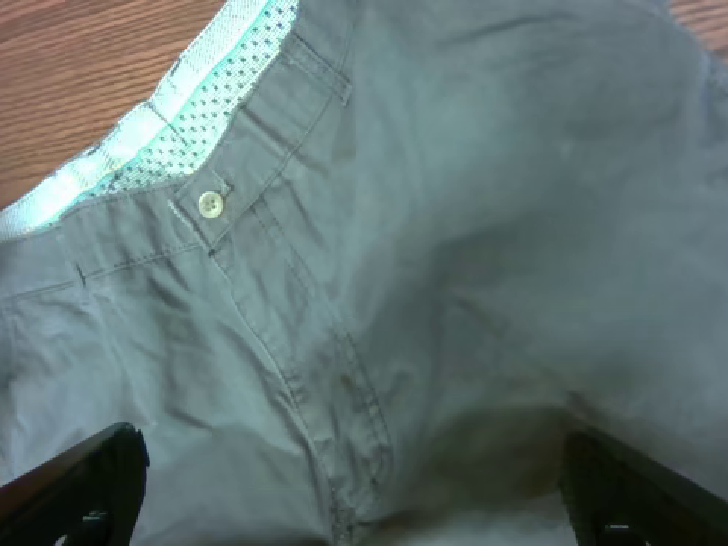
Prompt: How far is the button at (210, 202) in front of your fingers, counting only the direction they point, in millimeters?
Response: Something like 192 mm.

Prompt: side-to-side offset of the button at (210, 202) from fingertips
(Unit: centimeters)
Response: That's 8.0 cm left.

